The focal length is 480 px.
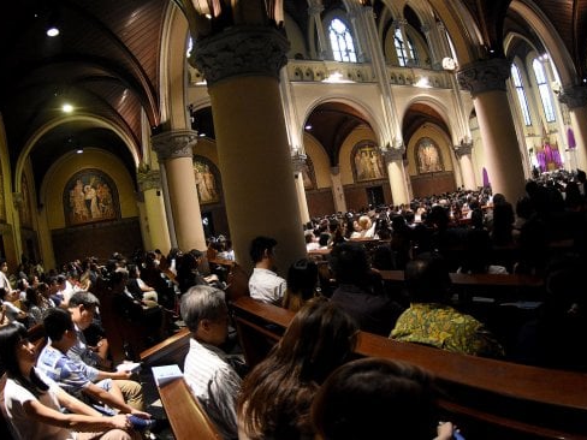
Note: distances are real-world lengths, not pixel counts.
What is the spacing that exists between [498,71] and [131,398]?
9191 millimetres

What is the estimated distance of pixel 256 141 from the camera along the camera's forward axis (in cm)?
583

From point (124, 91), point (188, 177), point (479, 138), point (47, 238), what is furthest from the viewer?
point (479, 138)

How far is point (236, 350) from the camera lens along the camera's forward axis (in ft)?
18.8

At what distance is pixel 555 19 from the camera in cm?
1439

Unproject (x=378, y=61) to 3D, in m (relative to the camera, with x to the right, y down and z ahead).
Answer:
(3.80, -7.08, 21.39)

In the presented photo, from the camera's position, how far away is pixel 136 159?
19.9m

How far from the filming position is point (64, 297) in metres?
9.03

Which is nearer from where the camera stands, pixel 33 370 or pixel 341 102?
pixel 33 370

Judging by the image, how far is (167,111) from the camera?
40.1 feet

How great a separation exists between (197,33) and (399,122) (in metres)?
16.3

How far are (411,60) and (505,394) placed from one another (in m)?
25.5

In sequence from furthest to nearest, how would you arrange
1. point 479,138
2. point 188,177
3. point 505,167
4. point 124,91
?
point 479,138 > point 124,91 > point 188,177 > point 505,167

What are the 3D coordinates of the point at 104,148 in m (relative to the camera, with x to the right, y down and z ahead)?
(-10.12, -3.84, 26.52)

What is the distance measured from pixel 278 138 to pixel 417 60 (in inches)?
932

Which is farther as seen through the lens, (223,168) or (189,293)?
(223,168)

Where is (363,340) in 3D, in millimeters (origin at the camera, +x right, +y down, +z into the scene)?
(320, 547, 2169)

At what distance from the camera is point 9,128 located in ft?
60.1

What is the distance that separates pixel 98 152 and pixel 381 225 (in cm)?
2162

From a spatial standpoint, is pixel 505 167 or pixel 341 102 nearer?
pixel 505 167

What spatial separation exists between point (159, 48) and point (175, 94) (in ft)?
3.76

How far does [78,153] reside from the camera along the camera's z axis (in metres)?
26.1

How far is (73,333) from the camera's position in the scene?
3.66 metres
